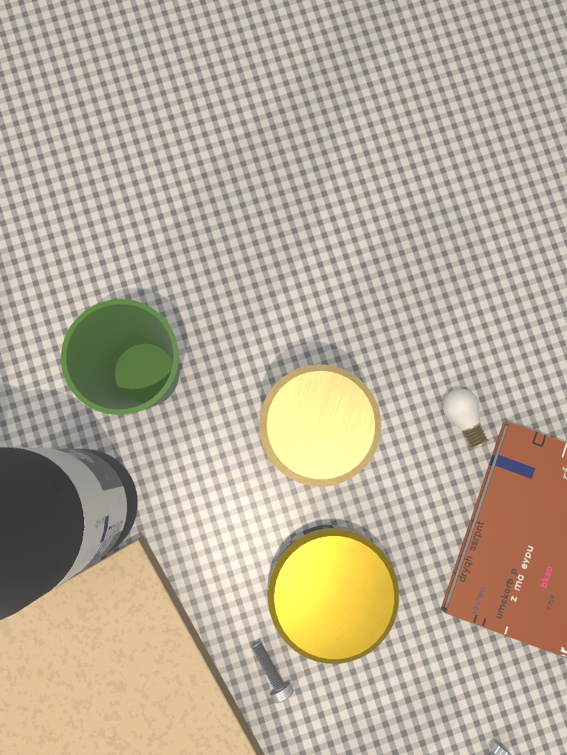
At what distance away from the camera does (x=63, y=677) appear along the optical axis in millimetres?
463

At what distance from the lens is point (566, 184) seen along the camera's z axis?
53.2 cm

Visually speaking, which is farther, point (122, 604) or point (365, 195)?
point (365, 195)

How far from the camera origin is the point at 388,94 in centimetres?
53.5

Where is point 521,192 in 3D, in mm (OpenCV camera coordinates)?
(174, -135, 530)

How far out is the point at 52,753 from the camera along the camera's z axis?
1.504 feet

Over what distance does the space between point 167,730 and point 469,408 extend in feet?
0.94

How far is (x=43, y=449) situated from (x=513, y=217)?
0.36m

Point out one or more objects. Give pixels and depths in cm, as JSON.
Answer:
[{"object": "bolt", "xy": [272, 675], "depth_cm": 48.1}, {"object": "cup", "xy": [120, 357], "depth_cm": 50.6}]

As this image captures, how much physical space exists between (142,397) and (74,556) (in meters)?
0.18

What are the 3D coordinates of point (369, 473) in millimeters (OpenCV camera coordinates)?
(60, 67, 506)

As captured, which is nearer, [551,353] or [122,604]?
[122,604]

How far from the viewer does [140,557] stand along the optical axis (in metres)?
0.47

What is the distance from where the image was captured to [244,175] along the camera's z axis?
52.6cm

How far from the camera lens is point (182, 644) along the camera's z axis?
1.534 ft

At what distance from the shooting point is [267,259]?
52.0 centimetres

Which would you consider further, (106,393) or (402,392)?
(402,392)

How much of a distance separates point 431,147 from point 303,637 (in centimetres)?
35.6
